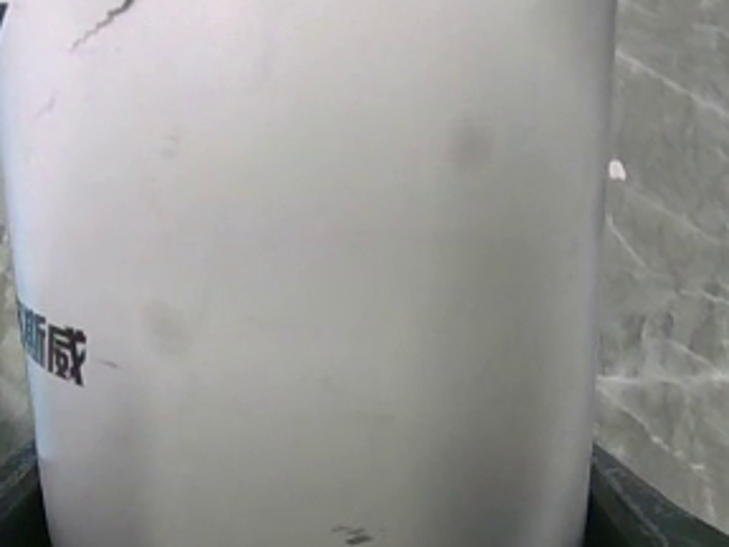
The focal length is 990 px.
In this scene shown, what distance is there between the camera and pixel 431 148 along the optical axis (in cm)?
8.0

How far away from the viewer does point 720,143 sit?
1.284 feet

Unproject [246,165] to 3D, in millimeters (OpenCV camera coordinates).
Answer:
(-9, -8, 80)

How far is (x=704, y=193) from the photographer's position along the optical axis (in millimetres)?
383

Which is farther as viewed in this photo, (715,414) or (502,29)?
(715,414)

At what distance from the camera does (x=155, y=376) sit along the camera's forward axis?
8.6cm

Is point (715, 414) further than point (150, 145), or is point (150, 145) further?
point (715, 414)

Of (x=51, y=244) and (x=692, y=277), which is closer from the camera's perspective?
(x=51, y=244)

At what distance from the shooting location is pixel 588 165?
0.093 m

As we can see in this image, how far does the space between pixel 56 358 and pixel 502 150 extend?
4.5 cm

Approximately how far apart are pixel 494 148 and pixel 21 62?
4.2 centimetres

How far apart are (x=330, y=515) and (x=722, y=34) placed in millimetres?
378

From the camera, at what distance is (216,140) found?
8.0cm

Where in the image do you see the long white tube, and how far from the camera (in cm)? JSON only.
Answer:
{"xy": [305, 297], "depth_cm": 8.2}

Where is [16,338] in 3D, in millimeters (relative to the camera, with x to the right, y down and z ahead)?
(-133, 25, 378)

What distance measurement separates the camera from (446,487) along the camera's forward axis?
8.8 centimetres

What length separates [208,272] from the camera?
0.082 metres

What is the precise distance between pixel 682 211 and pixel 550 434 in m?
0.306
